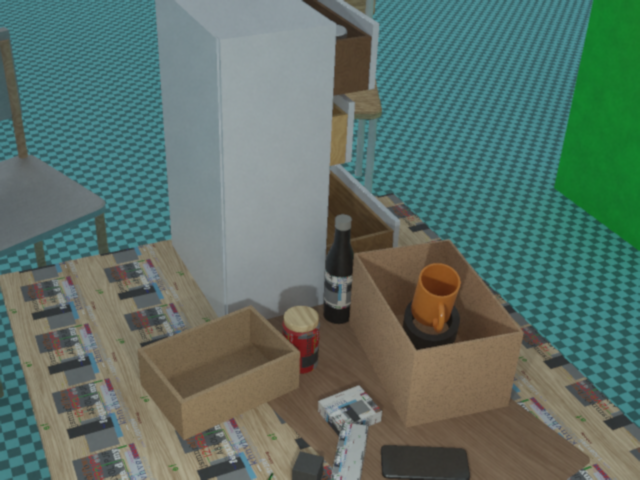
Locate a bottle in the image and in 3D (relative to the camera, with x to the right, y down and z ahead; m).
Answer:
[339, 274], at (0.038, 0.067, 1.679)

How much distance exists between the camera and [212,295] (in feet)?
5.760

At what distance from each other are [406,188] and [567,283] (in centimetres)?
79.2

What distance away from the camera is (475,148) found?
376.2 cm

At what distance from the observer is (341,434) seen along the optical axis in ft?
4.702

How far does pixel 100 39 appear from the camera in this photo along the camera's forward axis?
470.6 centimetres

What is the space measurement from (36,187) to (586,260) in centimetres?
185.6

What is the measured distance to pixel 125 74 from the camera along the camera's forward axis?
4312 mm

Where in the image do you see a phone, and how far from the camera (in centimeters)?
[424,463], 143.2 centimeters

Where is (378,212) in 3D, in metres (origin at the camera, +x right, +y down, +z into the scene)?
(0.126, -0.059, 1.870)

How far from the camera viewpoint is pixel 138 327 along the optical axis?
1716 mm

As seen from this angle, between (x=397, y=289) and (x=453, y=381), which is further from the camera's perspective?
(x=397, y=289)

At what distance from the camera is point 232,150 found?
1.510 m

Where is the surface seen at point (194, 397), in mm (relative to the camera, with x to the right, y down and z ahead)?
(-208, 261, 1435)

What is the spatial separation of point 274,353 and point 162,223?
64.98 inches

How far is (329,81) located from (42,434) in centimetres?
78.2

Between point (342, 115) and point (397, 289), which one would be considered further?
point (397, 289)

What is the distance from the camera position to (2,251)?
7.169 ft

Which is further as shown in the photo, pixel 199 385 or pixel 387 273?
pixel 387 273
